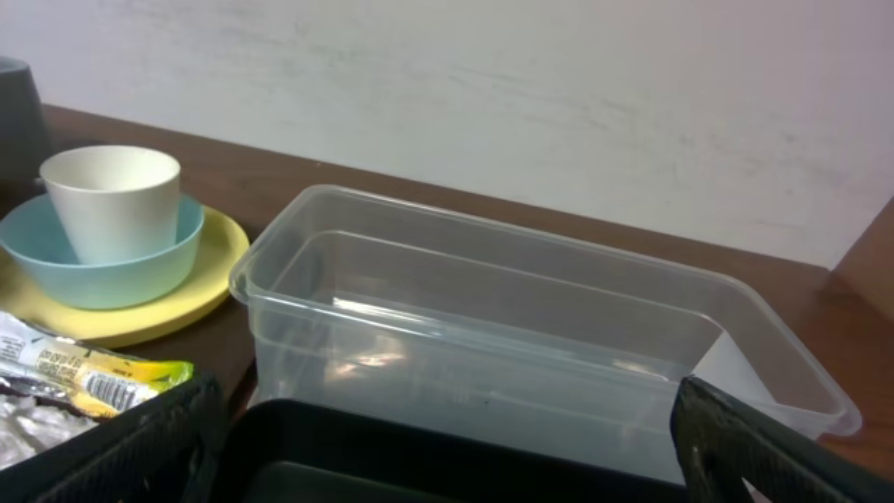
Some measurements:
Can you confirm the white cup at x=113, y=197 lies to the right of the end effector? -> No
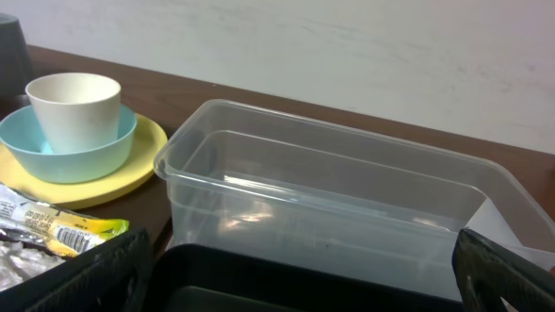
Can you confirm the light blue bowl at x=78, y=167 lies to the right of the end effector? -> No
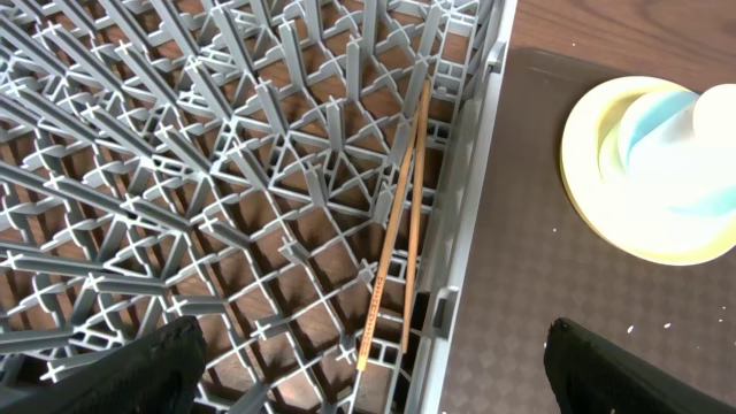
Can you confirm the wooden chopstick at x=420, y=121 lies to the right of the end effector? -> Yes
